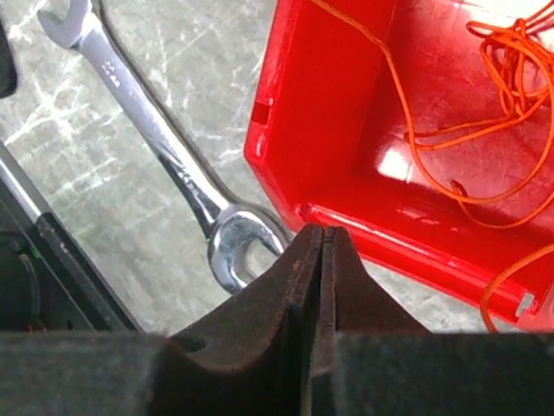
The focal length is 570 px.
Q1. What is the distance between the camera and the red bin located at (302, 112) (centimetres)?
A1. Around 21.1 cm

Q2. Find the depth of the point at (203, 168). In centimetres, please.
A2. Around 31.6 cm

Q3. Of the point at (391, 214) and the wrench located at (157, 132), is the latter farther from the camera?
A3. Yes

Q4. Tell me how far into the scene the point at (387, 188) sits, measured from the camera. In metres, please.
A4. Around 0.259 m

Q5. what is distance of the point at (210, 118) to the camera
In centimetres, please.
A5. Around 31.1 cm

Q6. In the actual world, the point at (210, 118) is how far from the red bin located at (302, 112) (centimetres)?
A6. Around 11.0 cm

